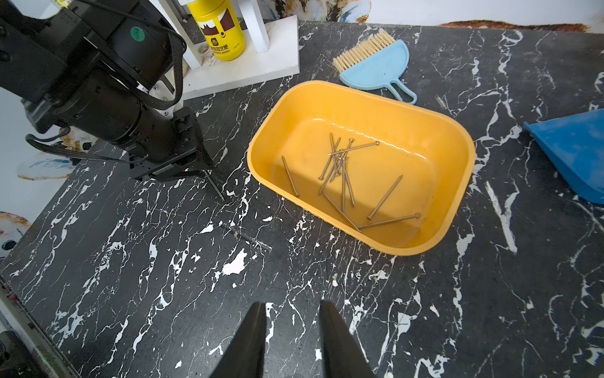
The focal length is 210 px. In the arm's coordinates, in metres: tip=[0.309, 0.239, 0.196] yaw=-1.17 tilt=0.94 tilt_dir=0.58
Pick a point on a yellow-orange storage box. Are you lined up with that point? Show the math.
Yellow-orange storage box: at (441, 164)
Going straight down, the gripper lands at: (328, 306)
Error right in the image ≈ 0.152 m
Error up in the image ≈ 0.151 m
Image right, in the arm's axes = (cos(yaw), sin(yaw)) = (cos(-1.17), sin(-1.17)) = (0.390, -0.921)
Image up, in the arm's axes = (-sin(yaw), cos(yaw)) = (0.921, 0.390)
Move = error right × image right + error up × image up = 0.152 × (0.390, -0.921) + 0.151 × (0.921, 0.390) = (0.198, -0.081) m
Target = tip + move = (0.309, 0.239) + (0.198, -0.081) = (0.507, 0.158) m
Length of the move = √(0.198² + (-0.081)²) = 0.214 m
Lined up (within 0.02 m)? 0.214 ≥ 0.02, so no
